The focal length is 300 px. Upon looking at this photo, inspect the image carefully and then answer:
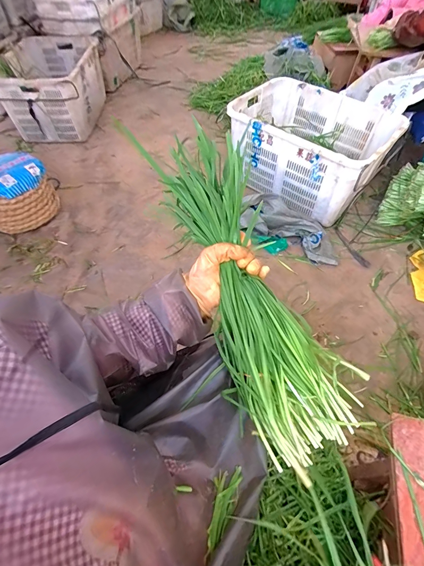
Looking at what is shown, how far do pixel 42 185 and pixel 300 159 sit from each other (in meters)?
1.119

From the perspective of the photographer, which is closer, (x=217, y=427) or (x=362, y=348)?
(x=217, y=427)

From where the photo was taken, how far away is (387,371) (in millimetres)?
1021

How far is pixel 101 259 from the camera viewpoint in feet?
4.301

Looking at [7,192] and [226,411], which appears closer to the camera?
[226,411]

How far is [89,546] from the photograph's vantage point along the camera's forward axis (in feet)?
0.725

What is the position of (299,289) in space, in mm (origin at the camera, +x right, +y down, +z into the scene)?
(353, 27, 1205)

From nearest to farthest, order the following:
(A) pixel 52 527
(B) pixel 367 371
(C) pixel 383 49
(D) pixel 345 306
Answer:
(A) pixel 52 527 < (B) pixel 367 371 < (D) pixel 345 306 < (C) pixel 383 49

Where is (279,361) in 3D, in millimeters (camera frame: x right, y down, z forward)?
(89, 104, 399)

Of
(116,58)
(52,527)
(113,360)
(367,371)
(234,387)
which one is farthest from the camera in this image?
(116,58)

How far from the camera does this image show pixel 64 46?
70.44 inches

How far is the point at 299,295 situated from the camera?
1.189 metres

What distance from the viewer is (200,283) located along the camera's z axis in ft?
1.436

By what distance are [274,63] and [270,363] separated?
83.05 inches

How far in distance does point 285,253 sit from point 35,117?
1452 millimetres

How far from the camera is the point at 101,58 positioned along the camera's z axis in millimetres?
1718

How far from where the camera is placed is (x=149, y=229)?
4.566 feet

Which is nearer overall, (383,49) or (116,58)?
(383,49)

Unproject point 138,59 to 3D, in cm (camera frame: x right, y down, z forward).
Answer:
(-57.8, -175.0, 235.4)

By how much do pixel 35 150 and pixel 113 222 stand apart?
80.9cm

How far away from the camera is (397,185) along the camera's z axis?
4.626 feet

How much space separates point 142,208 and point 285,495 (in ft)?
4.107

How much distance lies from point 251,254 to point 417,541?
0.495 m
